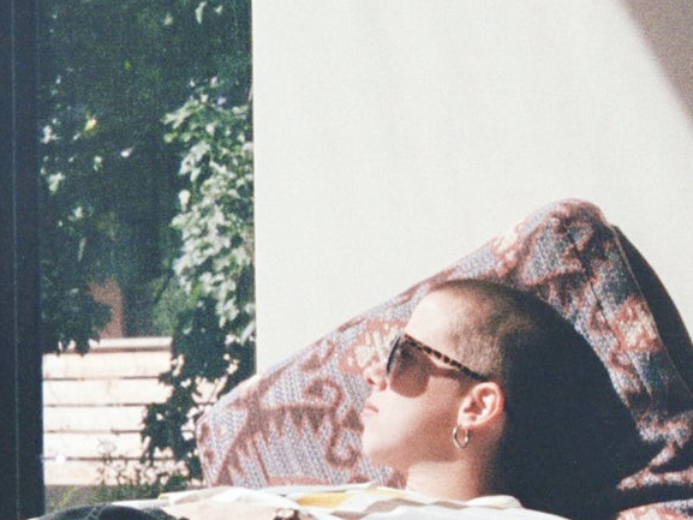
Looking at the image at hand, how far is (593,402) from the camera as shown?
1.90 meters

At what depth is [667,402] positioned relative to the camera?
6.17ft

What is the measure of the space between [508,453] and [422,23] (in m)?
1.03

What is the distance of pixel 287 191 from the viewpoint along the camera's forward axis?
3022 mm

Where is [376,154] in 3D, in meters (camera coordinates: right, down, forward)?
(0.05, -0.17, 2.80)

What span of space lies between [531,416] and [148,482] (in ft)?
4.46

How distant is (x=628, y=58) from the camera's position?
2.25m

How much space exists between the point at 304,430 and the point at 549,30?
27.6 inches

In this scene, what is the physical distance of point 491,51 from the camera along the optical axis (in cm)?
253

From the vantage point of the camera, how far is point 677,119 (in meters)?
2.18

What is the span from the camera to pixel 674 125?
2.19 metres

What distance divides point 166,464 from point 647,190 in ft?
4.08

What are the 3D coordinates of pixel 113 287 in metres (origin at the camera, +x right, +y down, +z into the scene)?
(-0.43, 0.05, 3.07)

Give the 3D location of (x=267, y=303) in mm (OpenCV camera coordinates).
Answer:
(-143, 78, 3017)

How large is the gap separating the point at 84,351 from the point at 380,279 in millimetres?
596

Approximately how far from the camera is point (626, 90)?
2.26 m

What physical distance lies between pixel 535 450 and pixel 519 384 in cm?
8

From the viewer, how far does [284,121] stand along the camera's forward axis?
3.10 meters
